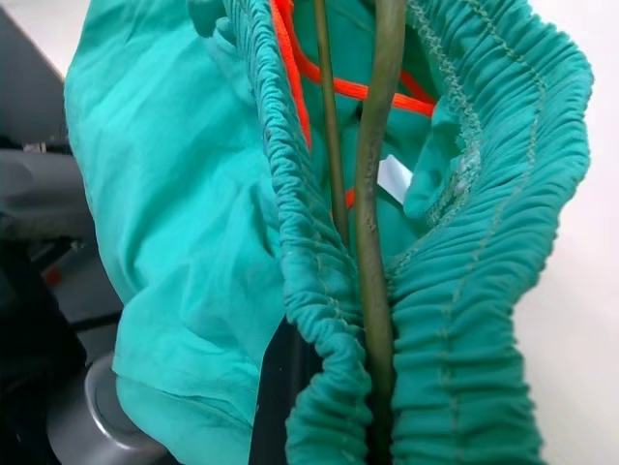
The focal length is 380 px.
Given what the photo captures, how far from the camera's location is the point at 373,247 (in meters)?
0.071

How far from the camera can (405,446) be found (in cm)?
6.1

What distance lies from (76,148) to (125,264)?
7.5cm

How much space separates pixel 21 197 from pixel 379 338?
0.394m

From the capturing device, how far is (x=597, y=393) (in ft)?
0.605

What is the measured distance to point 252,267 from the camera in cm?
11.5

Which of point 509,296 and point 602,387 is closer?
point 509,296

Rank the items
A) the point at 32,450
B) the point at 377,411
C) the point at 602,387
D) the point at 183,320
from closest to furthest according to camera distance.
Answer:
the point at 377,411, the point at 183,320, the point at 602,387, the point at 32,450

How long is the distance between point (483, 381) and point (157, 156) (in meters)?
0.144

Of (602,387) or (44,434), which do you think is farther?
(44,434)

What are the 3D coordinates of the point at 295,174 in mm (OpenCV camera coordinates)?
(-2, -11, 74)

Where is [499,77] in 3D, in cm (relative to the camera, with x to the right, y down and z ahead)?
(4.3, -3.4, 8.3)

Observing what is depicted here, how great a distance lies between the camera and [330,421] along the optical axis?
60 millimetres

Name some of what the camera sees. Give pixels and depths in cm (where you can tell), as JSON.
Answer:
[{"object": "gathered waistband", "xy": [455, 291], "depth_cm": 6.7}, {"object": "orange drawstring", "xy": [350, 89]}]

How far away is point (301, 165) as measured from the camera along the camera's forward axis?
0.248 ft

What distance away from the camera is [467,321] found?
0.212 ft

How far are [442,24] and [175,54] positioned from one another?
0.135m

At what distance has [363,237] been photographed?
0.232ft
